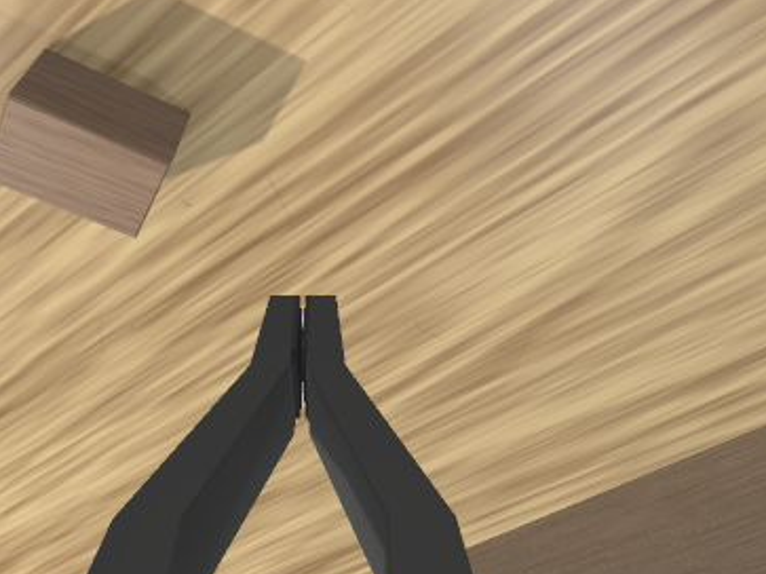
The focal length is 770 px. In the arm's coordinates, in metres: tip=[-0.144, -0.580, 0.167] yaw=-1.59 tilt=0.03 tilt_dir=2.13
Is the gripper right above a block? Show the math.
Block: pixel (85, 142)
Where the gripper would land: (331, 76)
Offset right in the picture ≈ -0.072 m
Offset up in the picture ≈ -0.006 m
Picture right, in the arm's axes = (cos(yaw), sin(yaw)) = (cos(-1.59), sin(-1.59)) = (-0.019, -1.000)
Picture up, in the arm's axes = (-sin(yaw), cos(yaw)) = (1.000, -0.019)
Move = offset right × picture right + offset up × picture up = -0.072 × (-0.019, -1.000) + (-0.006) × (1.000, -0.019) = (-0.005, 0.072) m
New position = tip + move = (-0.144, -0.580) + (-0.005, 0.072) = (-0.149, -0.508) m
Distance to move = √((-0.005)² + 0.072²) = 0.072 m
Lined up (within 0.02 m)? 0.072 ≥ 0.02, so no
